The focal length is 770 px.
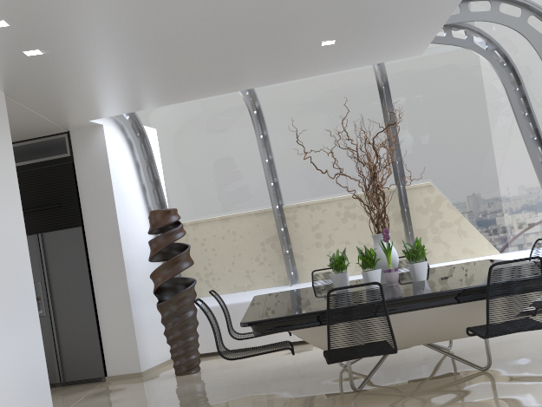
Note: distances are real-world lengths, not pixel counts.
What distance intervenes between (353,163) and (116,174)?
9.19 ft

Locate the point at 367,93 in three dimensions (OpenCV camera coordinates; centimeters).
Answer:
(113, -129, 907)

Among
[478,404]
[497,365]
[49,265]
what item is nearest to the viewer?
[478,404]

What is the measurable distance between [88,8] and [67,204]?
4.31m

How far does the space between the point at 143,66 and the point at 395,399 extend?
3.46 m

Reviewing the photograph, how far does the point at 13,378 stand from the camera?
233 inches

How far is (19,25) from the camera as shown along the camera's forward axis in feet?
17.1

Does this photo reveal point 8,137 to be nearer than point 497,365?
No

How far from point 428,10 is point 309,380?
10.8 ft

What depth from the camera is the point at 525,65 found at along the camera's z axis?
834cm

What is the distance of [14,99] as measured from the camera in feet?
23.8

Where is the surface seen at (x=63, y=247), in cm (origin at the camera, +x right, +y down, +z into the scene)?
(-238, 52, 901)

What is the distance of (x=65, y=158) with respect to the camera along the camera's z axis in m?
9.03

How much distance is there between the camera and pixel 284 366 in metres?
7.82

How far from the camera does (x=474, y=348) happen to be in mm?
7028

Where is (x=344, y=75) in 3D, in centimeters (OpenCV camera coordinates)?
(86, -147, 895)

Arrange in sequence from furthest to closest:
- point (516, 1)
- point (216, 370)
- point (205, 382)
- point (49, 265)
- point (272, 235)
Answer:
point (272, 235) > point (49, 265) > point (216, 370) > point (205, 382) > point (516, 1)

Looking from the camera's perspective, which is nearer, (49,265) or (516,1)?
(516,1)

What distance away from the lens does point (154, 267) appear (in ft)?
31.6

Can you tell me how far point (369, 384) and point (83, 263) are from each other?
13.6ft

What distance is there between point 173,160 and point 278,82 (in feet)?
7.61

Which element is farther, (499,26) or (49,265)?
(49,265)

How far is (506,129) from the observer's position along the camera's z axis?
29.2 feet
